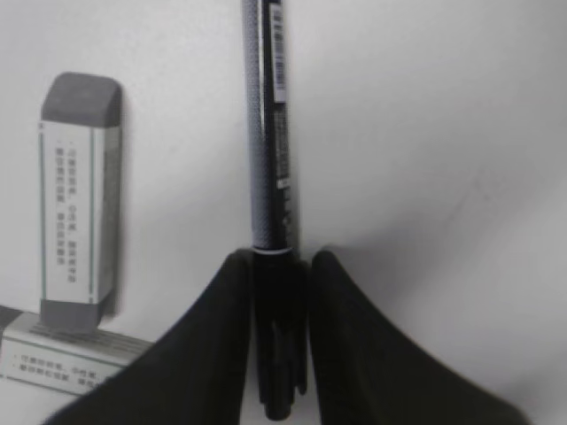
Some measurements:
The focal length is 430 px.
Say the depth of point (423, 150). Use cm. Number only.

11.2

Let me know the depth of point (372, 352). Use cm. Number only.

7.4

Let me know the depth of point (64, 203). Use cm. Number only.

10.6

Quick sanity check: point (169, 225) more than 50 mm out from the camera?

yes

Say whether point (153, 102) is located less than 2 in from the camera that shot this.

no

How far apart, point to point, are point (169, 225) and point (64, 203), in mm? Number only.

26

